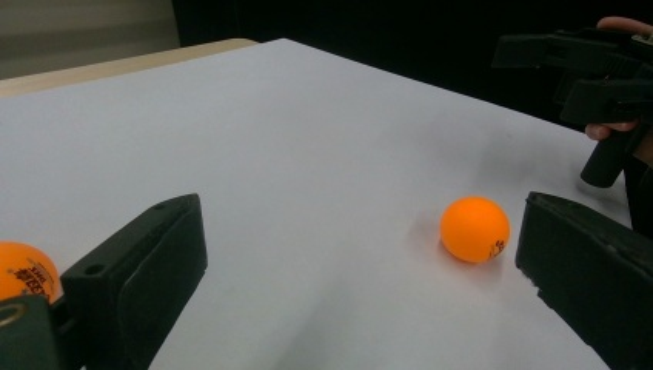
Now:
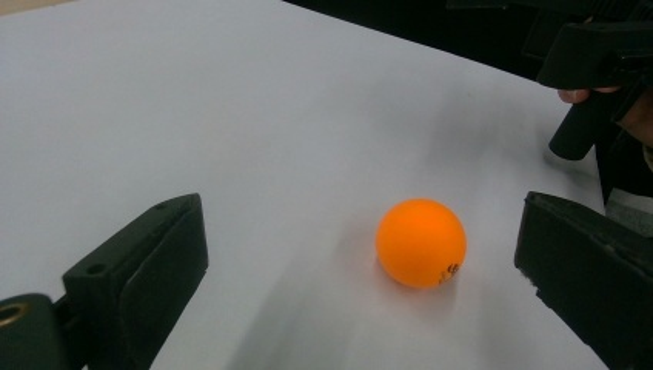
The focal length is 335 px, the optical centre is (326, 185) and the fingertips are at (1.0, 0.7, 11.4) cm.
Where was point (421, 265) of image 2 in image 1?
[474, 242]
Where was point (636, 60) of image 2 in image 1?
[630, 104]
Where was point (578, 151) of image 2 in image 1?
[607, 181]
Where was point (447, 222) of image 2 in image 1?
[494, 211]
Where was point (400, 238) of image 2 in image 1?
[460, 221]
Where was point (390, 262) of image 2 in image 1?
[450, 242]
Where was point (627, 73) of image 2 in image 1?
[625, 112]
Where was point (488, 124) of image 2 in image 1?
[527, 158]
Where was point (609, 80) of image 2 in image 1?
[612, 118]
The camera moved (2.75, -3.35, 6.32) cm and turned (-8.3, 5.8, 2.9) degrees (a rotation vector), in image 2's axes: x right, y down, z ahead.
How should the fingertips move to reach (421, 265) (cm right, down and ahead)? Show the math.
In image 1: (474, 242)
Lens distortion: small
With the camera's turn undone = (474, 242) rotated by (8.3, -5.8, -2.9) degrees = (435, 185)
Parallax in y = 185 - 265 = -80 px
Pixels from centre = 185 - 185 = 0 px
Depth = (focal length * move down - pixels from centre * move ahead) / parallax = (335 * (-3.35) - 0 * 6.32) / (-80) = (-1122.25 - 0) / (-80) = -1122.25 / (-80) = 14.0 cm
Right of the camera = (x - centre x) * depth / focal length = (421 - 326) * 14.0 / 335 = 4.0 cm
Down from the camera = (y - centre y) * depth / focal length = (265 - 185) * 14.0 / 335 = 3.3 cm
From the fingertips = (right, down, depth) - fingertips = (4.0, 3.3, 14.0) - (1.0, 0.7, 11.4) = (3.0, 2.6, 2.6) cm
Between the fingers? no
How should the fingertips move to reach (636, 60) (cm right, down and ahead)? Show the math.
In image 1: (630, 104)
Lens distortion: small
With the camera's turn undone = (630, 104) rotated by (8.3, -5.8, -2.9) degrees = (580, 45)
Parallax in x = 580 - 636 = -56 px
Pixels from centre = 580 - 326 = 254 px
Depth = (focal length * move right - pixels from centre * move ahead) / parallax = (335 * 2.75 - 254 * 6.32) / (-56) = (921.25 - 1605.28) / (-56) = -684.03 / (-56) = 12.2 cm
Right of the camera = (x - centre x) * depth / focal length = (636 - 326) * 12.2 / 335 = 11.3 cm
Down from the camera = (y - centre y) * depth / focal length = (60 - 185) * 12.2 / 335 = -4.6 cm
From the fingertips = (right, down, depth) - fingertips = (11.3, -4.6, 12.2) - (1.0, 0.7, 11.4) = (10.3, -5.3, 0.8) cm
Between the fingers? no
